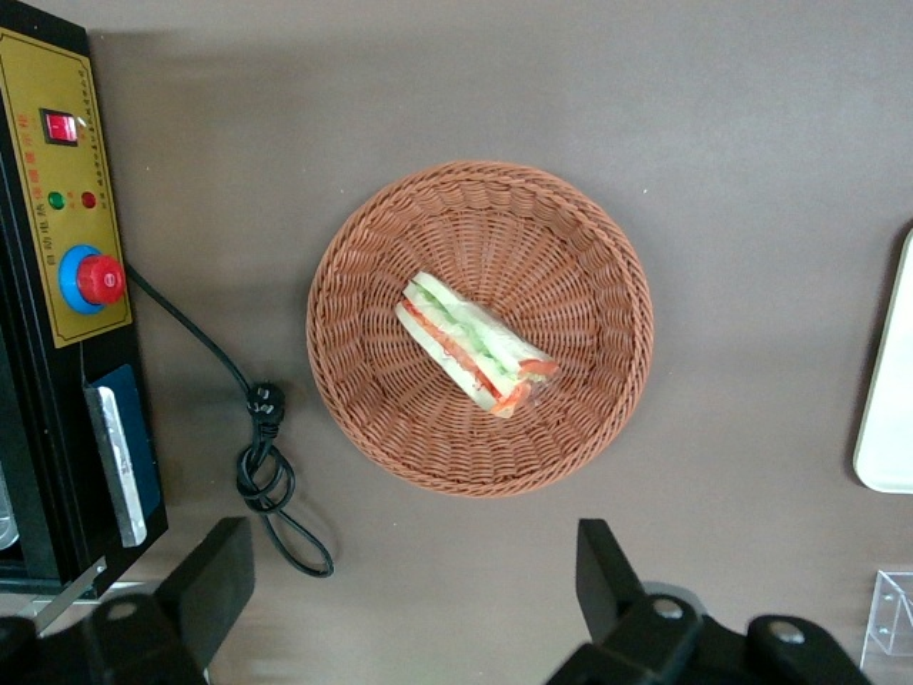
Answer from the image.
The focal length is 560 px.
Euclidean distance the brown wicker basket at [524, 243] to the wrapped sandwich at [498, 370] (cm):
13.4
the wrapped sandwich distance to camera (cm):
40.6
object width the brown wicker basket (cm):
28.8
